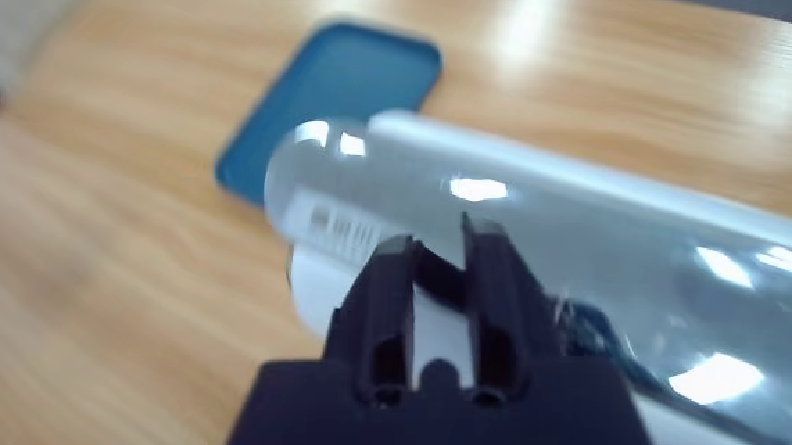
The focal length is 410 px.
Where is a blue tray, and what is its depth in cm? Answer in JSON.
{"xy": [354, 71], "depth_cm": 44.4}
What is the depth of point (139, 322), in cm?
39.6
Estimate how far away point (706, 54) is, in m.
0.368
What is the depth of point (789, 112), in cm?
33.5
